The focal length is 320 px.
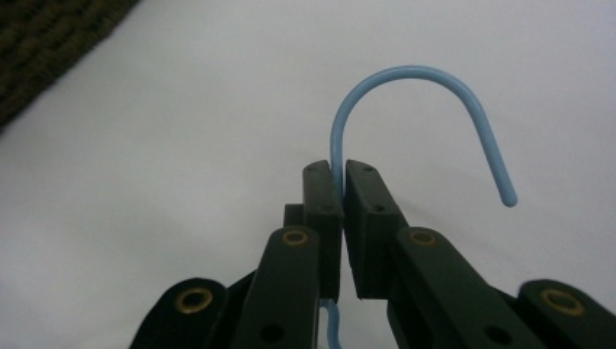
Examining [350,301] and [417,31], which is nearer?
[350,301]

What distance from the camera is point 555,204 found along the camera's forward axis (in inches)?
6.01

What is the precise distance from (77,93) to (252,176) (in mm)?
148

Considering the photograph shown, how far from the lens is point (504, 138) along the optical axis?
0.549 ft

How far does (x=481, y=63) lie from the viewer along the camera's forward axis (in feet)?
0.60

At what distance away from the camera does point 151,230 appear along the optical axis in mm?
179

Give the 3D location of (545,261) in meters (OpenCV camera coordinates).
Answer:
(0.110, 0.040, 0.145)

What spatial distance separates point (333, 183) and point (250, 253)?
0.09 m

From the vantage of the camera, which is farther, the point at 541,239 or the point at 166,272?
the point at 166,272

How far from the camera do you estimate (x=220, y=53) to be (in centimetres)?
21.5

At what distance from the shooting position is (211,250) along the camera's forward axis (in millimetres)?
170

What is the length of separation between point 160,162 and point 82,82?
0.319 ft

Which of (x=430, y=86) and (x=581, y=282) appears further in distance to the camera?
(x=430, y=86)

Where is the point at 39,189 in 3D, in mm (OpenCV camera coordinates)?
(-169, 10, 199)

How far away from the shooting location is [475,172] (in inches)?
6.44

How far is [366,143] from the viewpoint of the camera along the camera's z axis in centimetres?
17.8

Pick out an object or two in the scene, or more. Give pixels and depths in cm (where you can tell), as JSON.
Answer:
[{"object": "white table", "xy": [144, 146], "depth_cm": 19.8}, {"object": "light blue hanger", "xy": [408, 73]}]

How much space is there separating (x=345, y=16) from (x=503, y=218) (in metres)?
0.16
